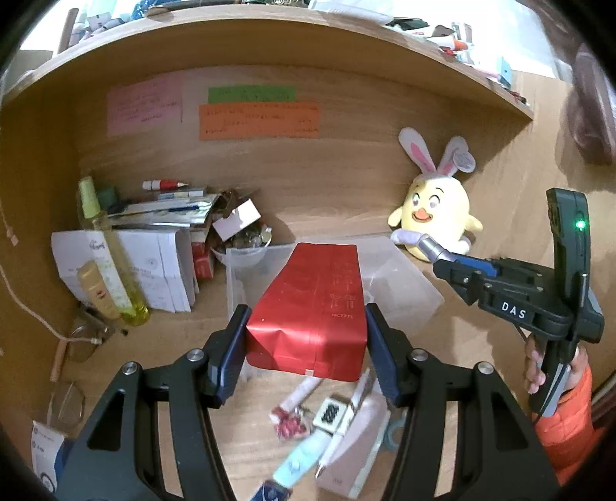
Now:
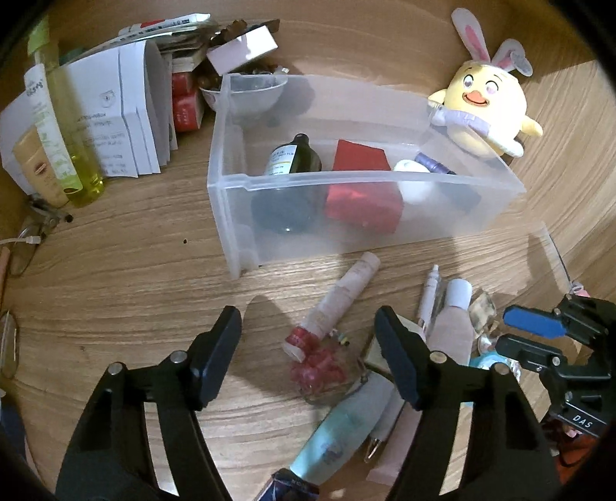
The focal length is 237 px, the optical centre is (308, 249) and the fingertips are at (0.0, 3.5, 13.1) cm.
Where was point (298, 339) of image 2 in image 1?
[277, 412]
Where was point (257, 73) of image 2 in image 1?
[248, 237]
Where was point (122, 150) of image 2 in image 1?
[163, 295]
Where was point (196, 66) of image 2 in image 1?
[206, 235]
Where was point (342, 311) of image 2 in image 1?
[302, 397]
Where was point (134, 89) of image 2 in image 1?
[171, 263]
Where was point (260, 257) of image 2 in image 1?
[258, 372]
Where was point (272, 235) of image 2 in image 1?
[264, 364]
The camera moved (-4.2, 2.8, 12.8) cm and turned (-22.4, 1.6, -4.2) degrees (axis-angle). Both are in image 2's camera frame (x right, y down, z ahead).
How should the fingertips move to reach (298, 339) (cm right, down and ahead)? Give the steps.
Match in image 1: (277, 412)
Lens distortion: too large to triangulate
Estimated depth ≈ 11.6 cm
Right of the camera ≈ -0.5 cm
Down from the camera ≈ 4.7 cm
Offset = (right, down, depth) − fingertips = (-0.5, 4.7, 11.6) − (0.0, 3.5, 13.1) = (-0.5, 1.2, -1.5) cm
If I closed now, would that point be between the fingertips? yes
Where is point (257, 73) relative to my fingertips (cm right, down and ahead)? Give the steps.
Match in image 1: (248, 237)
Lens distortion: too large to triangulate
Estimated depth ≈ 21.6 cm
Right of the camera ≈ -5.9 cm
Down from the camera ≈ -20.5 cm
Offset = (right, down, depth) − fingertips = (-5.9, -20.5, 21.6) − (0.0, 3.5, 13.1) = (-5.9, -24.0, 8.5) cm
If I closed now, would that point be between the fingertips? no
